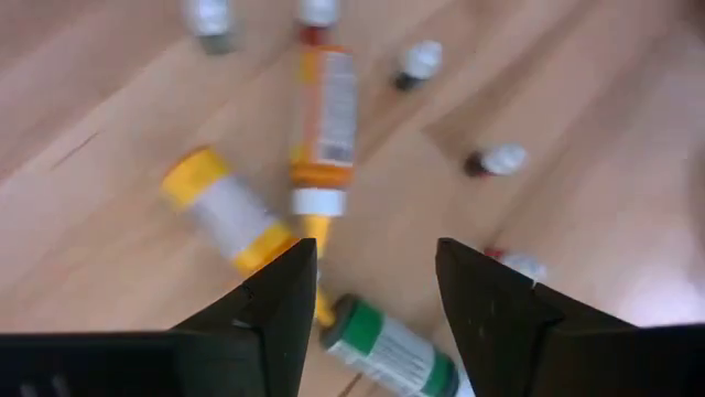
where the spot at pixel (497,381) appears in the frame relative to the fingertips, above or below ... Below
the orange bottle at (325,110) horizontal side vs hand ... Left
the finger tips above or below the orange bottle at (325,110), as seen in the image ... Below
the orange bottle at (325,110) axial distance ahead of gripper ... 4 in
